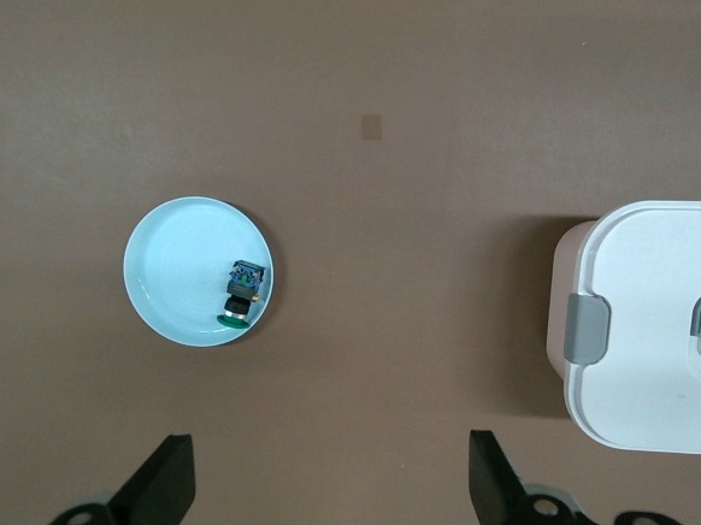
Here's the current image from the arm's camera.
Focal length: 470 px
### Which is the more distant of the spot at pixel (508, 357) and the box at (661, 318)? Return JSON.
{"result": "spot at pixel (508, 357)"}

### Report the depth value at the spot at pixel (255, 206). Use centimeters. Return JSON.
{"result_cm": 57.9}

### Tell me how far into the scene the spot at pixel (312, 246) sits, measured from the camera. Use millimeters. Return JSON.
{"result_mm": 581}

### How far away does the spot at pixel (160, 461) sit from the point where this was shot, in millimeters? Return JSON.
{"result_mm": 130}

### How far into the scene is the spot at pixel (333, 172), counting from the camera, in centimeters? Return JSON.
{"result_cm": 56.9}

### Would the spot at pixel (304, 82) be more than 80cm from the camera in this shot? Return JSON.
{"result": false}

